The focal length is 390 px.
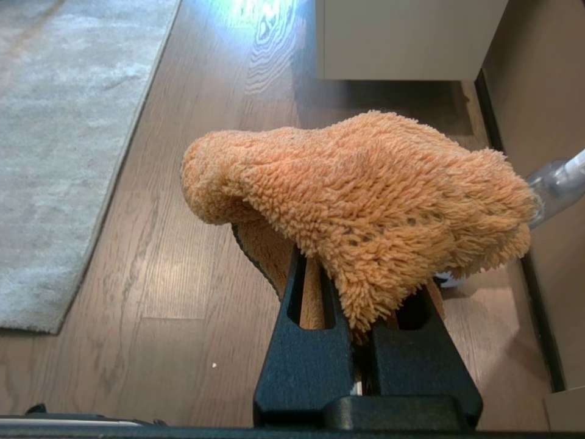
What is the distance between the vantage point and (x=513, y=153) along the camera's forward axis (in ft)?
2.753

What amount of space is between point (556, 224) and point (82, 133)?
3.638ft

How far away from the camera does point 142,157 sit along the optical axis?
990mm

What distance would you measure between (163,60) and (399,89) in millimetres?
703

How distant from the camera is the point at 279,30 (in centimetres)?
122.8

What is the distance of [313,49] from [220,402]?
0.991 metres

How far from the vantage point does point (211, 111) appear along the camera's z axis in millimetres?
1060

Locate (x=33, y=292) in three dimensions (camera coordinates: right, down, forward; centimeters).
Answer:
(-53.5, 15.1, 81.5)

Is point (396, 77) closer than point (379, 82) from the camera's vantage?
Yes

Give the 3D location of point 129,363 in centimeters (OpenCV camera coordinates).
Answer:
(-30.8, 27.2, 73.9)

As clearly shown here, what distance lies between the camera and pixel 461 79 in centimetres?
91.4

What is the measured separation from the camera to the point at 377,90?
1080mm

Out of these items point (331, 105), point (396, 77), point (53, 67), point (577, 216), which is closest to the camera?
point (577, 216)

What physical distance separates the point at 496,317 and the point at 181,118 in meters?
0.895

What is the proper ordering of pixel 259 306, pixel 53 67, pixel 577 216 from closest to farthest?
pixel 577 216
pixel 259 306
pixel 53 67

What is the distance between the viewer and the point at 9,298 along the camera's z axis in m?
0.811

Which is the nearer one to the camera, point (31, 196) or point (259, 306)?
point (259, 306)

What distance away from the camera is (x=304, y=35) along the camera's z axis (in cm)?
121.3

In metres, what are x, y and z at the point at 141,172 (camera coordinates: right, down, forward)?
(-0.373, -0.115, 0.966)

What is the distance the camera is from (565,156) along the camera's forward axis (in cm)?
65.3

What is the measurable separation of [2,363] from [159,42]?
954 millimetres

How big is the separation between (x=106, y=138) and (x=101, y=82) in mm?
222

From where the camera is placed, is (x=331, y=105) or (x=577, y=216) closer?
(x=577, y=216)
